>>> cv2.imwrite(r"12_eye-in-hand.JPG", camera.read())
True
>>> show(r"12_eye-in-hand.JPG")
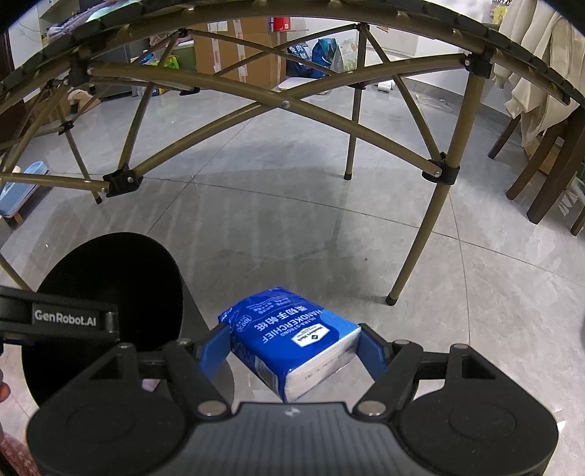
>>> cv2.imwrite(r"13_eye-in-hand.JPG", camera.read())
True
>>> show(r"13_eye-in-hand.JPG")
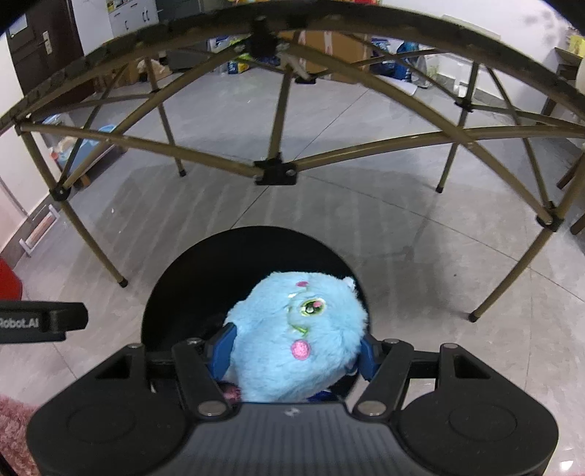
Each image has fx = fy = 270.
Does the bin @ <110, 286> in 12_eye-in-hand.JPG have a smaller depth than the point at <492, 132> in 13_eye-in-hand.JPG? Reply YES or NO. NO
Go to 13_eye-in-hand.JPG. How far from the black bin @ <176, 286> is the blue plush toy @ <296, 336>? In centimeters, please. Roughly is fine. 21 centimetres
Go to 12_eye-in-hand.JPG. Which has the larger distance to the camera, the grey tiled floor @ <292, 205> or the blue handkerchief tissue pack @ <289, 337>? the grey tiled floor
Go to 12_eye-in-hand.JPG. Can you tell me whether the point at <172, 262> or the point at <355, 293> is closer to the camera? the point at <172, 262>
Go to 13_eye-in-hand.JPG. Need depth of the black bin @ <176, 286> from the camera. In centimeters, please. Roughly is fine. 28 centimetres
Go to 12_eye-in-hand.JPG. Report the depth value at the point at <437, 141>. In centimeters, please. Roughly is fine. 103 centimetres
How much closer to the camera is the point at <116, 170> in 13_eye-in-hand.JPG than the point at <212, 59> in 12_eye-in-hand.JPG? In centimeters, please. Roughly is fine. 37 centimetres
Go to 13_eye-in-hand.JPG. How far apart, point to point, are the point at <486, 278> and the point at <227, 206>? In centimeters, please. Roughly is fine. 71 centimetres
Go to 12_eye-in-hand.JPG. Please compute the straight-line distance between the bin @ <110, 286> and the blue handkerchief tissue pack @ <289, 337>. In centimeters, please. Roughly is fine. 31 centimetres
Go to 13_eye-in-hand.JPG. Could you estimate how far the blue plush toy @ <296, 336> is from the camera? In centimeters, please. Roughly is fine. 11 centimetres
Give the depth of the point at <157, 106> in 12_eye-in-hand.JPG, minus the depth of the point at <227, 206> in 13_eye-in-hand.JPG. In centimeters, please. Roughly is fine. 60 centimetres
